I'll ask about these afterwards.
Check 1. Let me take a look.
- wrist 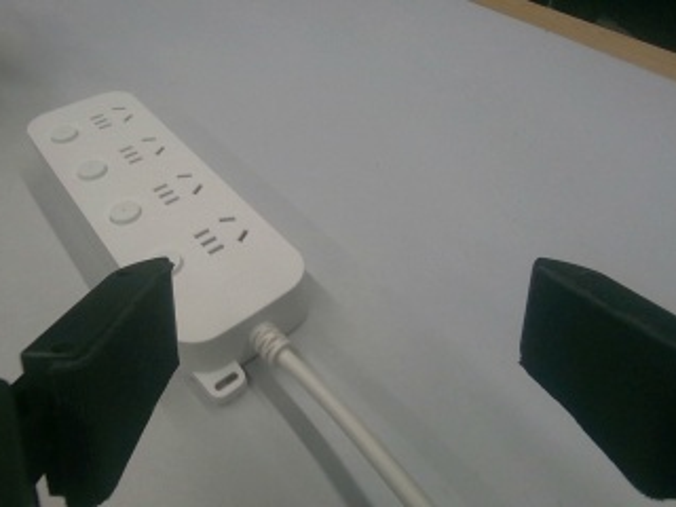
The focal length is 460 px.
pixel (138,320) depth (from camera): 8 centimetres
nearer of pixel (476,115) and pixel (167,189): Pixel (167,189)
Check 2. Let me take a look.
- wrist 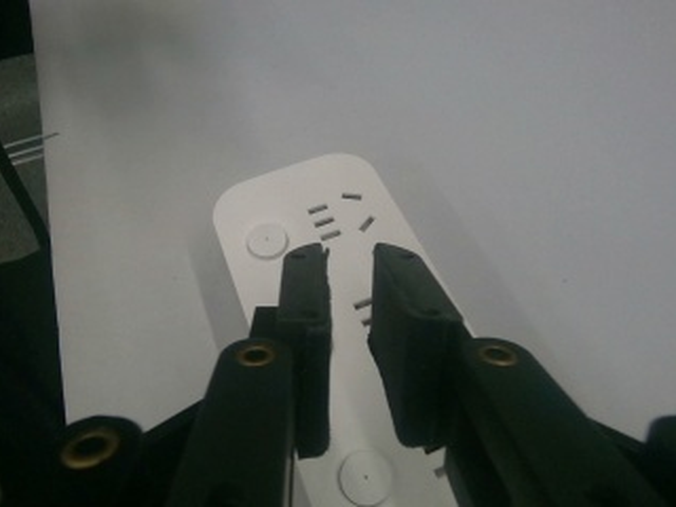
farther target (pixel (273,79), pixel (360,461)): Pixel (273,79)
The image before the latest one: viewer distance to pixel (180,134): 32 centimetres
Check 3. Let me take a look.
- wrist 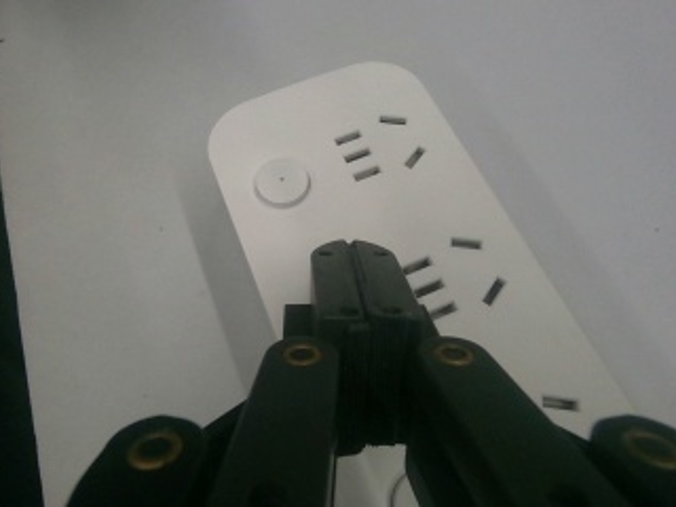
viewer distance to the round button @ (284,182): 12 centimetres
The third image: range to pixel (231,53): 18 centimetres
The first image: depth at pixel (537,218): 28 centimetres
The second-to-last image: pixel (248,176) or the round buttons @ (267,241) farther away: Pixel (248,176)
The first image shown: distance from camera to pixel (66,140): 25 centimetres
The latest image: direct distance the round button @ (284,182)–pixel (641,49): 16 centimetres
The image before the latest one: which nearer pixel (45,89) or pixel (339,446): Pixel (339,446)
